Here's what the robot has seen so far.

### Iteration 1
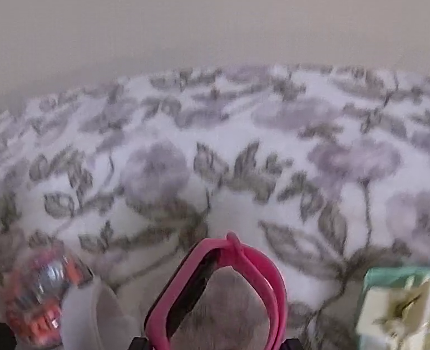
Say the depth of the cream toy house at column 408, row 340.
Approximately 10.7 cm.

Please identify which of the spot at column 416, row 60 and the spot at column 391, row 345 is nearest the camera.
The spot at column 391, row 345.

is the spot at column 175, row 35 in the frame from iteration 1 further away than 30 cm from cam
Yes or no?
Yes.

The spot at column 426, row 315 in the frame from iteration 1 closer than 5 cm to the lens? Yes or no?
No.


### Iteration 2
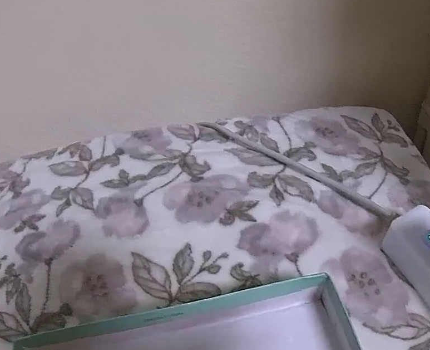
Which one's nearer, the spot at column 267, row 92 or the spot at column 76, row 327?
The spot at column 76, row 327.

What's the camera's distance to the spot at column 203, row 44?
Approximately 37.4 cm.

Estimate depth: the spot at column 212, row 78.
Approximately 40.1 cm.

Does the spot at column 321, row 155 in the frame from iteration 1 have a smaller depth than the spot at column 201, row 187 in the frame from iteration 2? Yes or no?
Yes.

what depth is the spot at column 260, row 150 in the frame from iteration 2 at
Approximately 35.7 cm.

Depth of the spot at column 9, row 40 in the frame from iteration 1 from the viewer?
Approximately 47.7 cm.

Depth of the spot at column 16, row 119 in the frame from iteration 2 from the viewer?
Approximately 39.0 cm.

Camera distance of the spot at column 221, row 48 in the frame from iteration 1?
Approximately 39.3 cm.

